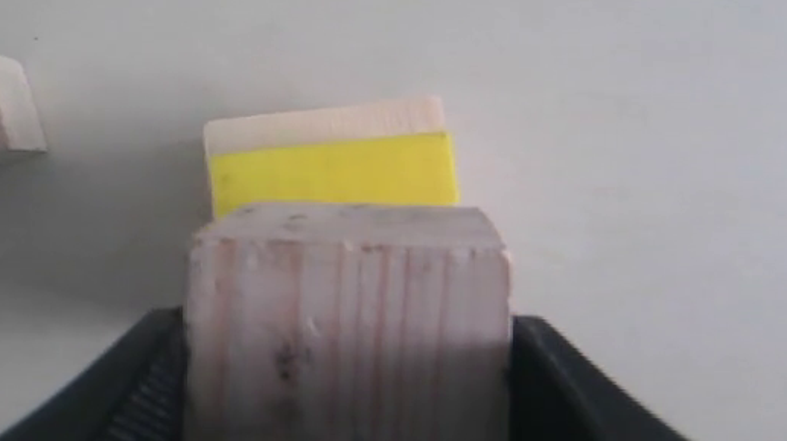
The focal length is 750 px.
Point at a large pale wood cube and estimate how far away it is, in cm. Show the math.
Position in the image: (350, 324)
Opposite edges: (188, 383), (506, 388)
Apparent size = √((506 - 188)² + (388 - 383)²) = 318 px
True size ≈ 4.4 cm
Distance = focal length · true size / apparent size = 750 · 4.4 / 318 = 10.4 cm
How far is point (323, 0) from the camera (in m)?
0.318
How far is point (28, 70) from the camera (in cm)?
31.0
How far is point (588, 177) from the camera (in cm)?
32.5
